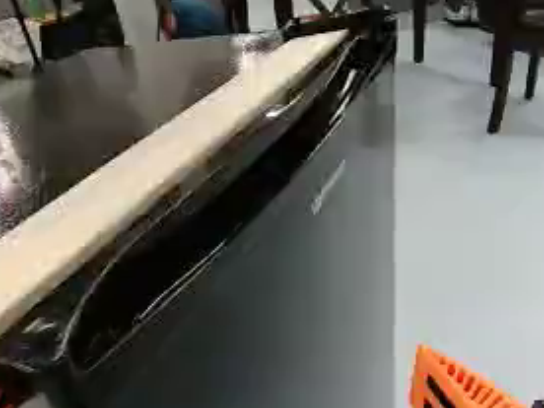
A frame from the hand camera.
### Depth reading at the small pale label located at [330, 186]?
Around 34.8 cm.

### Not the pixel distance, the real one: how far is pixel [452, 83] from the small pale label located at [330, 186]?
Somewhere around 263.5 cm.

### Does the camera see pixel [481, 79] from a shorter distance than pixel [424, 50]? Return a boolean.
true

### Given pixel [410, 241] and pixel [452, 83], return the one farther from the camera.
Pixel [452, 83] lies farther out.

